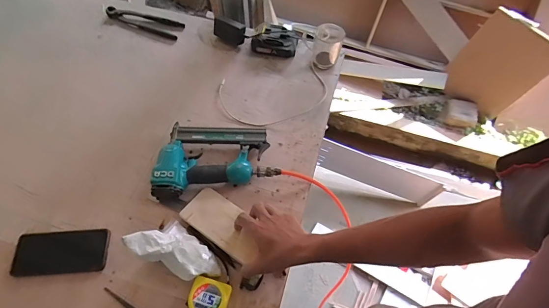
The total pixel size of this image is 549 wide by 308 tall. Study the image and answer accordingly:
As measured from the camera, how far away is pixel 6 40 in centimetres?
95.7

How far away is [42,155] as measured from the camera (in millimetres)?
748

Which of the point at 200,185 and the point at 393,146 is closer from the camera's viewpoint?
the point at 200,185

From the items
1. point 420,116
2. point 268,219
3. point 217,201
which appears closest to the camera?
point 268,219

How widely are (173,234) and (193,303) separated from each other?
127 millimetres

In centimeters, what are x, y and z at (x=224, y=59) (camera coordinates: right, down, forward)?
(-13.5, -25.6, 90.1)

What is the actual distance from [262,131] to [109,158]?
0.352m

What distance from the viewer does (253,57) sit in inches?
35.60

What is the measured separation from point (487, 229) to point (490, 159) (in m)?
2.074

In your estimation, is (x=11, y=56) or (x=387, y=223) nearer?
(x=387, y=223)

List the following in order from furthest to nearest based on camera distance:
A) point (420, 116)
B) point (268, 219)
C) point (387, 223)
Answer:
point (420, 116) > point (268, 219) > point (387, 223)

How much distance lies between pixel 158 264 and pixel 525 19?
2.070 metres

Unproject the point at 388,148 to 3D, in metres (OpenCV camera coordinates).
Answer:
(0.819, -0.041, 2.404)

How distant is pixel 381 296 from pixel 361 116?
1.254 m

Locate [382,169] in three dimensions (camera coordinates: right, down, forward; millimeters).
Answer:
(486, 69, 1502)

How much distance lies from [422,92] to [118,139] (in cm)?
206.3

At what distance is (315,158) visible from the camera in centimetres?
75.1

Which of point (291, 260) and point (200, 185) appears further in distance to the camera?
point (200, 185)

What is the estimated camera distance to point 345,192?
168.4 centimetres

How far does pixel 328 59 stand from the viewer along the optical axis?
2.837ft

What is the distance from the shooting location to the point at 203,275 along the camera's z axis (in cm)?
59.9

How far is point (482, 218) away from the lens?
0.408 m

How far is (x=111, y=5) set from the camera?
1004 millimetres
